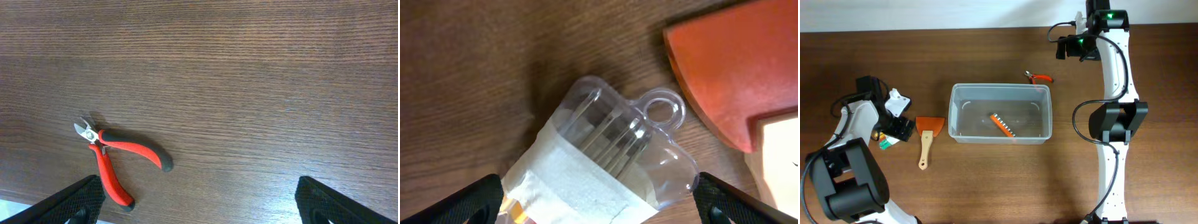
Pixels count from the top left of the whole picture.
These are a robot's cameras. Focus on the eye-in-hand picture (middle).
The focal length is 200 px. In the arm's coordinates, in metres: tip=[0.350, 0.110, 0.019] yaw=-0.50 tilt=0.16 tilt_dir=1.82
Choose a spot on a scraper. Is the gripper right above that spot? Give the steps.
Scraper: at (736, 68)
Where the gripper would land: (597, 183)
Error right in the picture ≈ 0.060 m
Error up in the picture ≈ 0.053 m
Picture right, in the arm's axes = (cos(yaw), sin(yaw)) = (cos(-0.50), sin(-0.50)) = (0.878, -0.479)
Picture up, in the arm's axes = (-sin(yaw), cos(yaw)) = (0.479, 0.878)
Move = error right · picture right + error up · picture up = 0.060 · (0.878, -0.479) + 0.053 · (0.479, 0.878) = (0.078, 0.018) m
Target = tip + move = (0.350, 0.110) + (0.078, 0.018) = (0.428, 0.128) m
Length of the move = √(0.078² + 0.018²) = 0.080 m
Lined up (within 0.02 m)? 0.080 ≥ 0.02, so no
